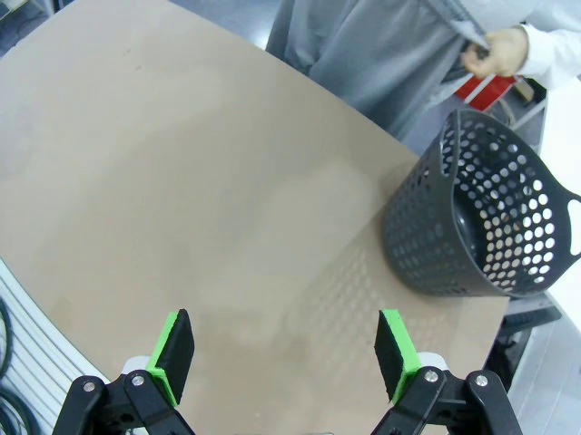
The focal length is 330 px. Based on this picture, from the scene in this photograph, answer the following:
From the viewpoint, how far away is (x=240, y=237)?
46.0cm

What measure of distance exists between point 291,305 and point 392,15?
1.533ft

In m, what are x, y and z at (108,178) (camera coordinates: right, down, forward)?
(-0.277, -0.073, 0.446)

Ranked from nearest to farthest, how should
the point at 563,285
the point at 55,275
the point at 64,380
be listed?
the point at 55,275, the point at 64,380, the point at 563,285

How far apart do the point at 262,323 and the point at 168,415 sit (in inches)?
14.51

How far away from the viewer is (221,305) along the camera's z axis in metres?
0.428

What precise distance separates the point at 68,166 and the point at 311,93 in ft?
1.432

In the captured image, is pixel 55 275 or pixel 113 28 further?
pixel 113 28

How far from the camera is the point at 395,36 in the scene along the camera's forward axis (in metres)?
0.451

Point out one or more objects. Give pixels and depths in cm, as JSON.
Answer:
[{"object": "black perforated basket", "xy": [481, 217], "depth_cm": 51.7}]

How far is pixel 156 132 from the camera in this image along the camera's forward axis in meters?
0.483

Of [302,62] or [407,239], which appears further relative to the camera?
[302,62]

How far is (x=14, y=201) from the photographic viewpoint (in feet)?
1.317

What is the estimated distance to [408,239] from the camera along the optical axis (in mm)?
404

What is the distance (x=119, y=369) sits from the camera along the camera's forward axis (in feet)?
1.225

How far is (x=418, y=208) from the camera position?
0.367m

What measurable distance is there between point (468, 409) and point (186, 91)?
0.573 meters

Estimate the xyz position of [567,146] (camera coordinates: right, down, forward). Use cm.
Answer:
(88.1, -25.7, 75.7)
